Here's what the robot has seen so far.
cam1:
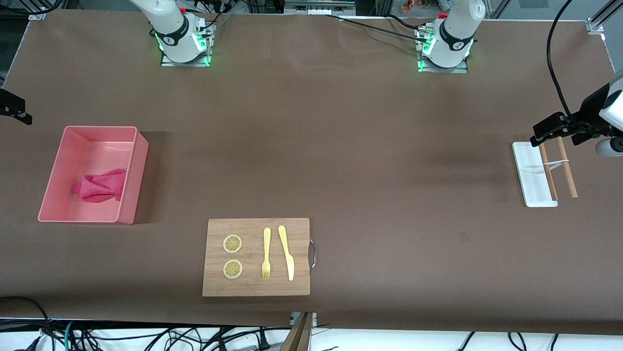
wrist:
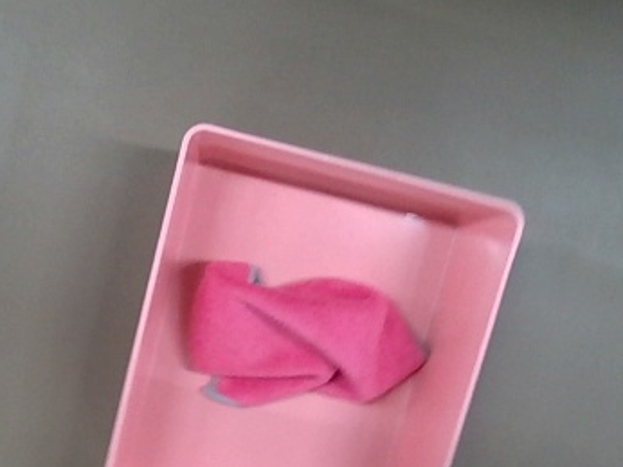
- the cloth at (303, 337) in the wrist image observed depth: 0.53 meters.
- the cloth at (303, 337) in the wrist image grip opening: 0.10 meters.
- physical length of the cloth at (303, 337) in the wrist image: 0.20 meters.
